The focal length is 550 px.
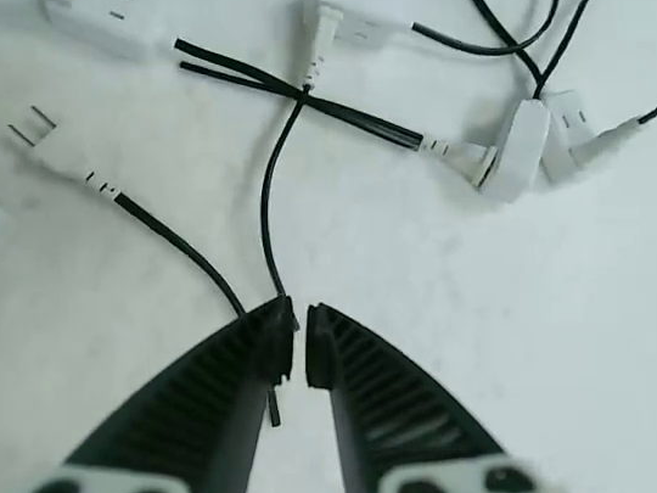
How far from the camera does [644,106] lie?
32.9 cm

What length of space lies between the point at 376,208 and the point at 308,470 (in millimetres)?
126

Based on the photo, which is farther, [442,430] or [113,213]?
[113,213]

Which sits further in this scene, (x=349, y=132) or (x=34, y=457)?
(x=349, y=132)

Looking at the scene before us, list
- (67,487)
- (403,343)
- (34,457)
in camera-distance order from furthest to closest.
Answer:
(403,343) → (34,457) → (67,487)

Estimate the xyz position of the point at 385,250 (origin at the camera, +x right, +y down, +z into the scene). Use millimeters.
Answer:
(28, 2, 272)

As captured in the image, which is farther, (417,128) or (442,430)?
(417,128)

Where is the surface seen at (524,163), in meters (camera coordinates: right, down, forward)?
(0.096, -0.040, 0.266)

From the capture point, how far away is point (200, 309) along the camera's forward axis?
245 mm

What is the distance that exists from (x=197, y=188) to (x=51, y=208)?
62 millimetres

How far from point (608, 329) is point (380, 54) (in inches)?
7.53

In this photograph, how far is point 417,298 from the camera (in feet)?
0.888

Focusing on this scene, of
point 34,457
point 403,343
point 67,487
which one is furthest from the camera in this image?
point 403,343

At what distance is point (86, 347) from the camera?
0.761 ft

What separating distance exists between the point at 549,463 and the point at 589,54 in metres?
0.234

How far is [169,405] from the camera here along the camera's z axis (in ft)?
0.308

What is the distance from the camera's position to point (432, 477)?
0.253 feet

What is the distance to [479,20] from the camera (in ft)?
1.029

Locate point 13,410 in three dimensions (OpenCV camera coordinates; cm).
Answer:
(-12.5, 6.5, 22.1)

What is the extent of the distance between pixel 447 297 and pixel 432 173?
0.065m

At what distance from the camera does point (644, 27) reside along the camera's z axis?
1.121ft

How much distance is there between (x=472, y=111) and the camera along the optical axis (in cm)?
30.0

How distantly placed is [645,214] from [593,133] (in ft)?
0.206
